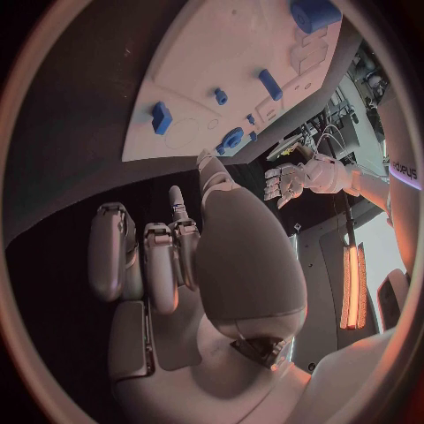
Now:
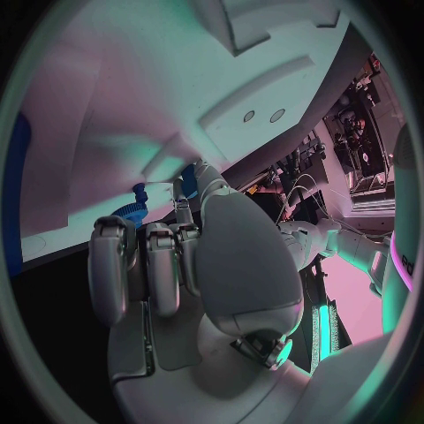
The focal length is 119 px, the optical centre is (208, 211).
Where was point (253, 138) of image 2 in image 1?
[296, 97]
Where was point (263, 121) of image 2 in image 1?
[301, 89]
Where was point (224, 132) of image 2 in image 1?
[287, 94]
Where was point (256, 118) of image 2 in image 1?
[298, 88]
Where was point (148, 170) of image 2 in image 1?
[260, 106]
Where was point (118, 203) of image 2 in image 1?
[237, 123]
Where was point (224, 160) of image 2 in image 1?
[281, 109]
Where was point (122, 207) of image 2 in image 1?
[236, 127]
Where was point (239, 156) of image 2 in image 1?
[288, 108]
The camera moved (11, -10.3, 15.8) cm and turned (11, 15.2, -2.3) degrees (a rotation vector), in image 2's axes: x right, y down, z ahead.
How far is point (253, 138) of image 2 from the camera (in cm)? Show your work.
In image 1: (296, 97)
Lens distortion: too large to triangulate
Estimated depth ~ 14.6 cm
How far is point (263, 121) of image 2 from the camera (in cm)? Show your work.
In image 1: (301, 89)
Lens distortion: too large to triangulate
Estimated depth ~ 11.1 cm
